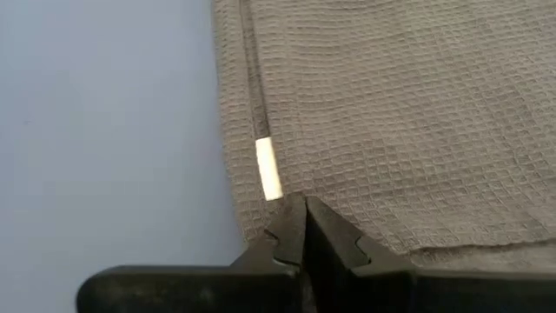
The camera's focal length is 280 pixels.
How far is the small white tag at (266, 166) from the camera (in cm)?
12.2
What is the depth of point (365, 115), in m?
0.127
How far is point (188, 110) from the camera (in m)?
0.131
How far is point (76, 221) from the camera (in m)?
0.117
